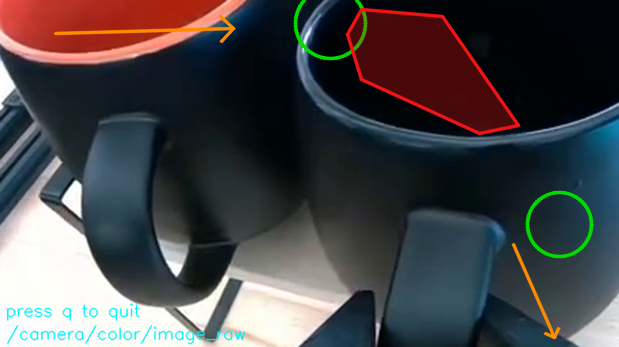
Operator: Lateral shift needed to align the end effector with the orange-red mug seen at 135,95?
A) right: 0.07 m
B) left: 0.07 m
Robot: B
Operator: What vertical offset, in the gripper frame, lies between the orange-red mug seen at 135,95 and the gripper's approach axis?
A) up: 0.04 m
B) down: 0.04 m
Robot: A
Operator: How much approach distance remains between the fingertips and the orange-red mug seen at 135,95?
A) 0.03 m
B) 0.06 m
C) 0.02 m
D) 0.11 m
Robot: A
